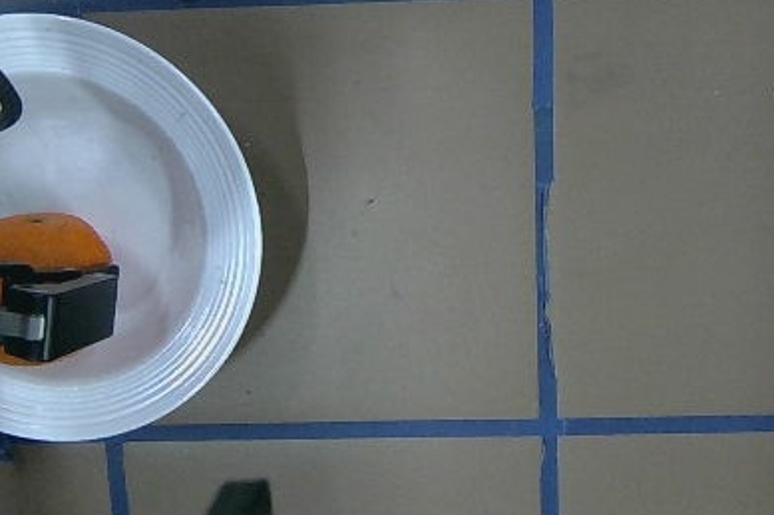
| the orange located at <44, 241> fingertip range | 0.364 meters |
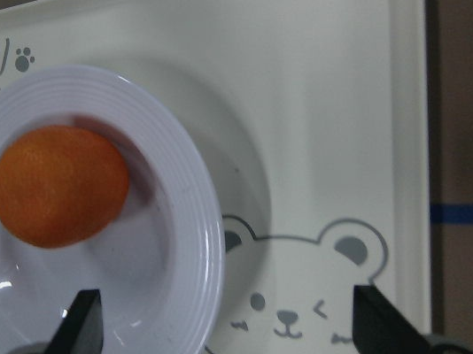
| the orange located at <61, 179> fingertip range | 0.110 meters |
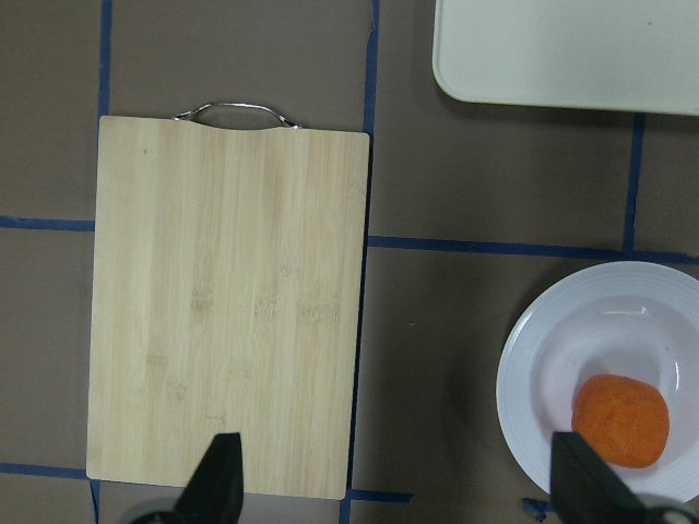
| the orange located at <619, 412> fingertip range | 0.322 meters |
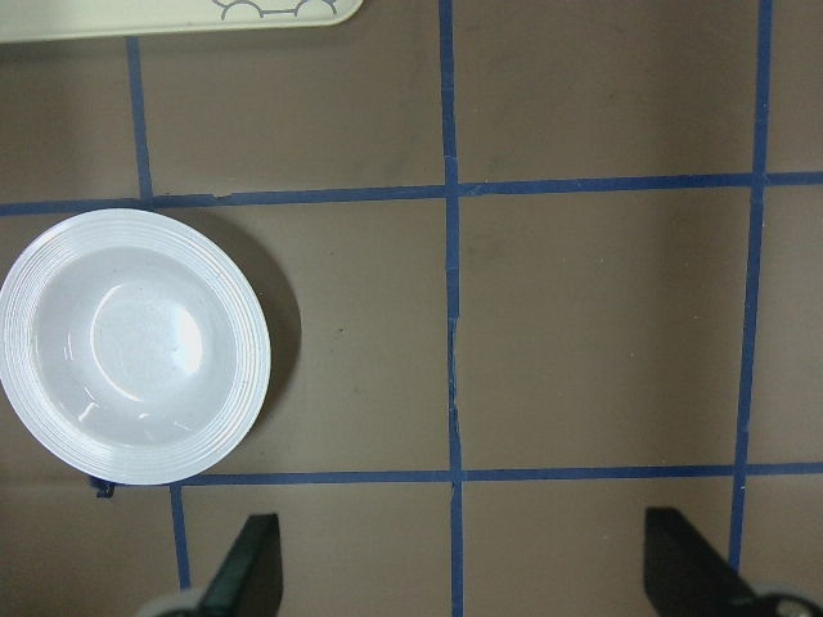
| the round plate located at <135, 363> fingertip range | 0.415 meters |
